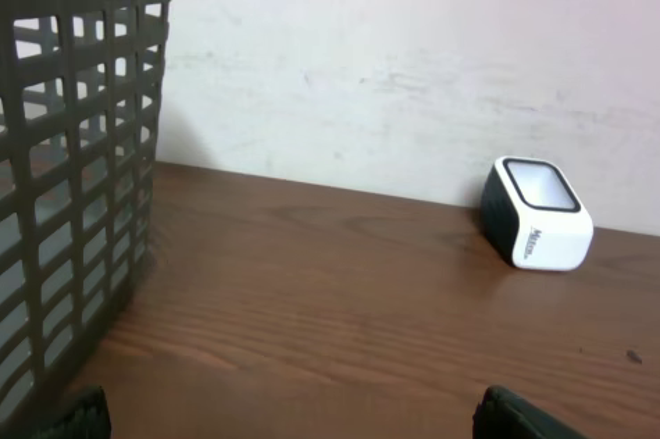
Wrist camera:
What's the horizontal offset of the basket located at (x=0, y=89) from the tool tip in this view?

Roughly 3.9 inches to the left for the basket located at (x=0, y=89).

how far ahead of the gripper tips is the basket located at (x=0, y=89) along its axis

Close to 3.6 inches.

